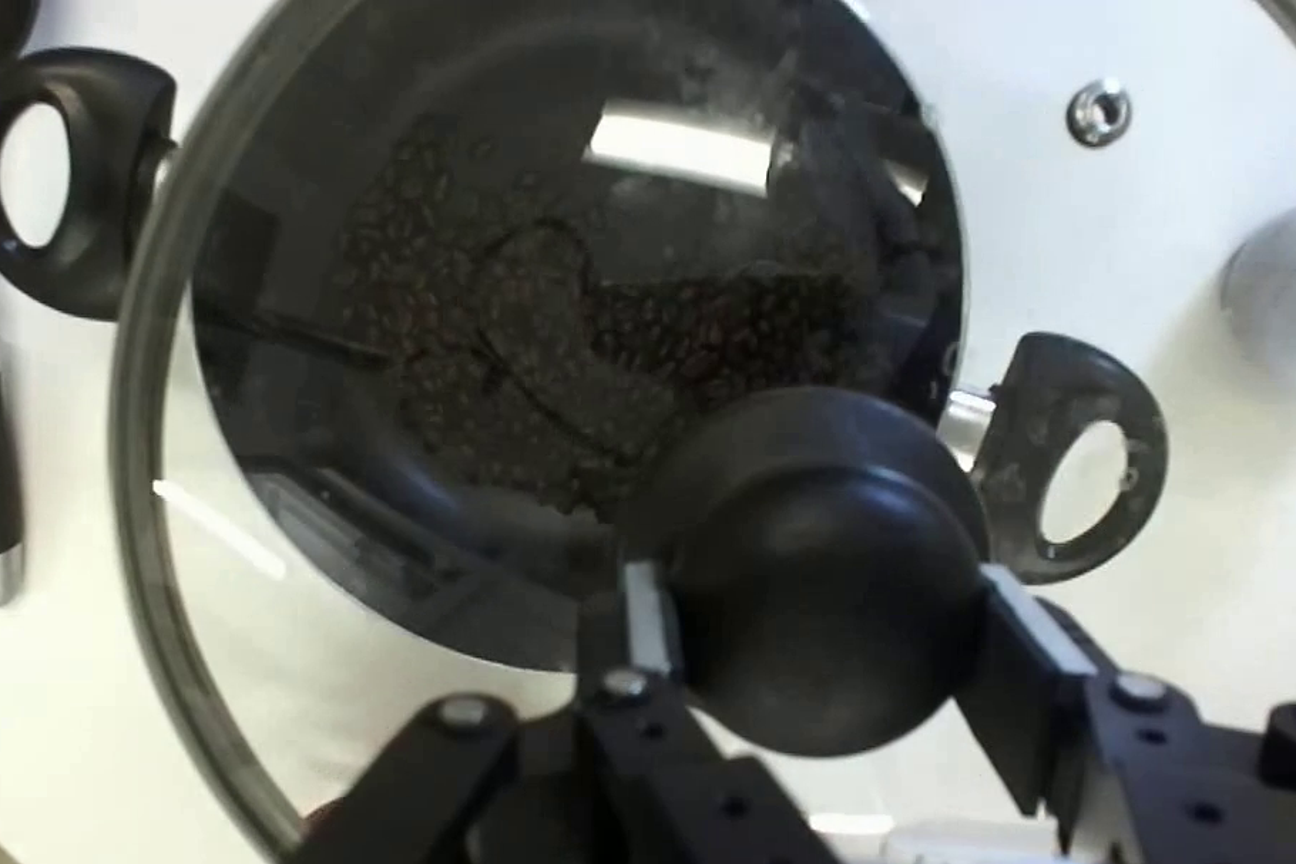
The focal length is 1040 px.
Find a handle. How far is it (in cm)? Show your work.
Location: (1068, 389)
Edge pixels: (983, 442), (1162, 490)
Size in the image = sqrt((1162 - 983)^2 + (490 - 442)^2) = 185 px
Real size: about 6.0 cm
Distance from the camera = focal length * real size / size in the image = 1040 * 6.0 / 185 = 33.7 cm
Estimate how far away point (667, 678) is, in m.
0.13
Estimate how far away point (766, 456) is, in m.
0.16
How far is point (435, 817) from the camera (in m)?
0.10
